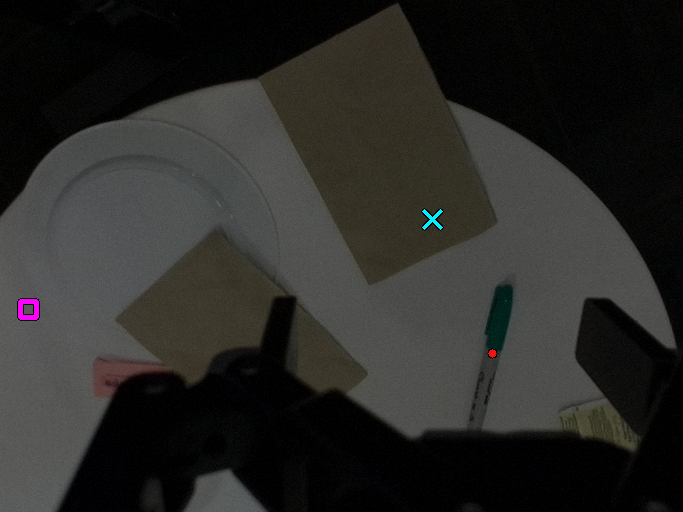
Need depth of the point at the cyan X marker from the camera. About 369 millimeters
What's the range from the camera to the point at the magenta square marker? About 386 millimeters
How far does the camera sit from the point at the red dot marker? About 396 millimeters
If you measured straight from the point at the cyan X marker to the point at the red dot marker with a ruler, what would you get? About 115 millimeters
